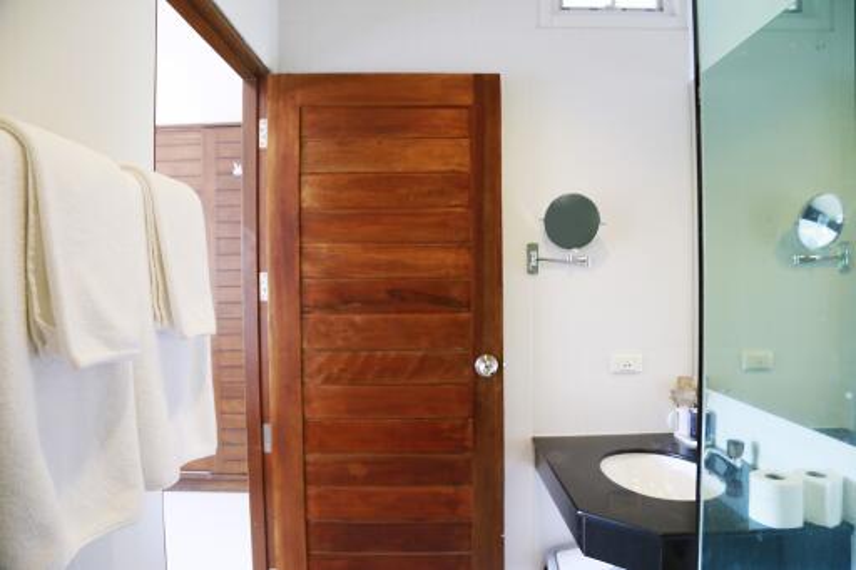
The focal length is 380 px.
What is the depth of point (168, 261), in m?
0.76
